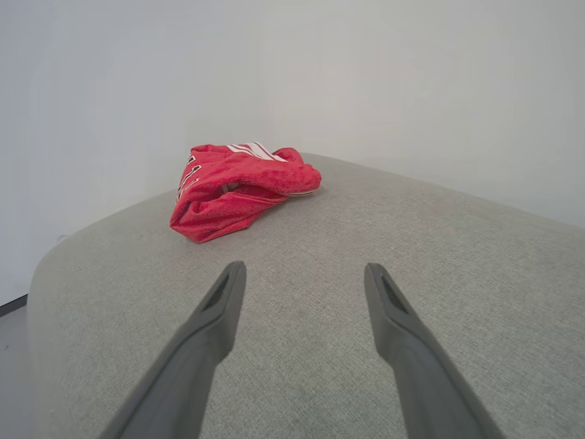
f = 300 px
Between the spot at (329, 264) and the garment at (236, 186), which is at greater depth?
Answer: garment at (236, 186)
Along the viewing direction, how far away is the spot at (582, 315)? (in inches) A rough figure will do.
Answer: 8
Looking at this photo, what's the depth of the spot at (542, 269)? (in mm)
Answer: 247
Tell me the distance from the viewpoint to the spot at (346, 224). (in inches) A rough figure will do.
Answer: 13
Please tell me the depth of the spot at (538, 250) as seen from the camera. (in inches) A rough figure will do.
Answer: 11
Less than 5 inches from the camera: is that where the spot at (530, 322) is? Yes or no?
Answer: no
